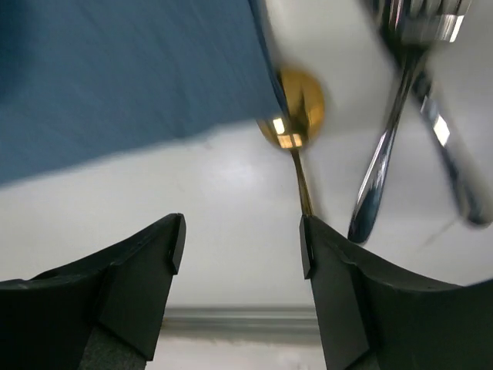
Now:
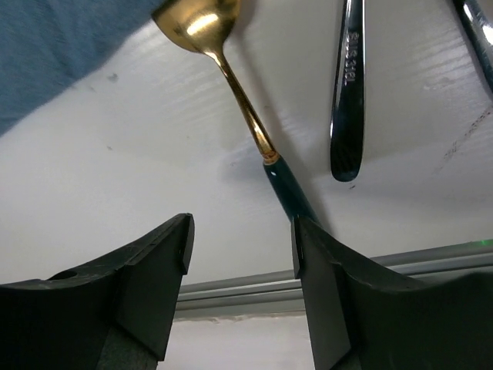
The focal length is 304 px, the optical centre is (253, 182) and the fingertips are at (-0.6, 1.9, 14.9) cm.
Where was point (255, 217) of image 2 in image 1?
[276, 255]
